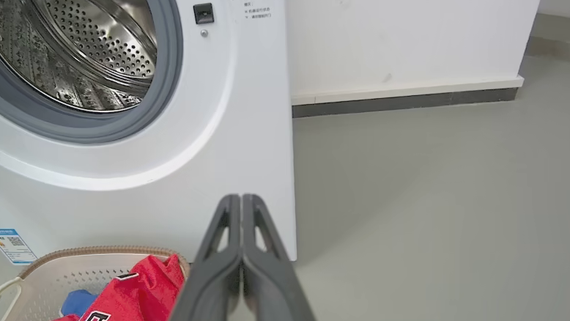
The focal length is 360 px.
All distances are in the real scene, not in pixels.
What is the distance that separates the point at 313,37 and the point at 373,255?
0.62 metres

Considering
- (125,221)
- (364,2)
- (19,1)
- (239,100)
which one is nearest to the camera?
(239,100)

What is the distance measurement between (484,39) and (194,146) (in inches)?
35.85

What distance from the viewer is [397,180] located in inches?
35.59

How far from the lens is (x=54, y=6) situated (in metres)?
0.75

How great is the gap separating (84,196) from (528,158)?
3.247ft

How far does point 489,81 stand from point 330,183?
1.939 feet

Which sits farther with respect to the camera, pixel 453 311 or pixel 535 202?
pixel 535 202

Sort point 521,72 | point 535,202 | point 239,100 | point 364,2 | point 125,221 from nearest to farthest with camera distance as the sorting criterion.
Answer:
point 239,100
point 125,221
point 535,202
point 364,2
point 521,72

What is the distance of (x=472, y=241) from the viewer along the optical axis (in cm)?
74.7

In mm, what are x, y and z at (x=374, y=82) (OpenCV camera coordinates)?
(254, -227, 1117)

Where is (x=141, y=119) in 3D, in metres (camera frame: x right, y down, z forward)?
(-0.210, -0.060, 0.508)

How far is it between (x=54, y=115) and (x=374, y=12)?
82.3cm

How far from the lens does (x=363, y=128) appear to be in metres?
1.10

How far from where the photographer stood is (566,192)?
843 mm

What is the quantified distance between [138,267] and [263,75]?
14.25 inches

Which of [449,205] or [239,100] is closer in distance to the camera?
[239,100]

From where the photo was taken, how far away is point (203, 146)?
20.35 inches

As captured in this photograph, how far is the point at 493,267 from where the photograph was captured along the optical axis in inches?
27.34

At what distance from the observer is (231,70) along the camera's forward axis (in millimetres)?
460

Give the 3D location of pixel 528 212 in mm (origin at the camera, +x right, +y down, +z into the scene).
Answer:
(496, 108, 802)

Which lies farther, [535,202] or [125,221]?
[535,202]

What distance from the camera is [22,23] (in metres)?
0.71
